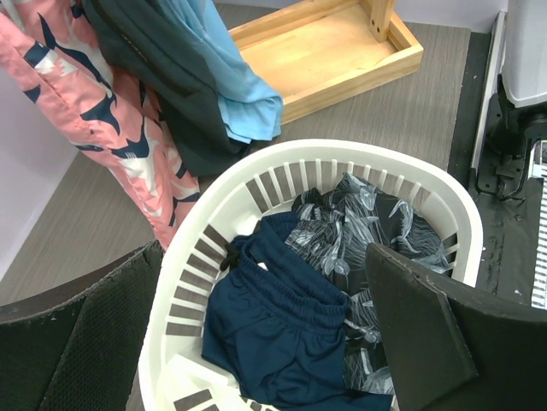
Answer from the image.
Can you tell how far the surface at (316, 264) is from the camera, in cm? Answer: 45.7 centimetres
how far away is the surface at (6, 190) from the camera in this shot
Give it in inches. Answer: 23.2 inches
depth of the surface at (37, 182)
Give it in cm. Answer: 64.1 centimetres
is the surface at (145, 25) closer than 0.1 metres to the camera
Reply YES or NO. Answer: NO
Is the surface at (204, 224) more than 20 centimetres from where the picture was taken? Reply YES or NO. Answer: YES
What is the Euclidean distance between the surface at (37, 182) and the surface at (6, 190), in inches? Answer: 2.3 inches
